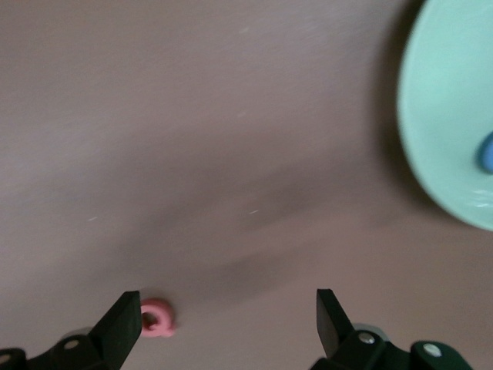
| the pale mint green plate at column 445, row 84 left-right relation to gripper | right |
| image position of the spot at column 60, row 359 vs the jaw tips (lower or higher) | lower |
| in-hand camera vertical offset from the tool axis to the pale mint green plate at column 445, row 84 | up: 122 mm |
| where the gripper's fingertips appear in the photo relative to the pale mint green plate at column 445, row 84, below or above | below |
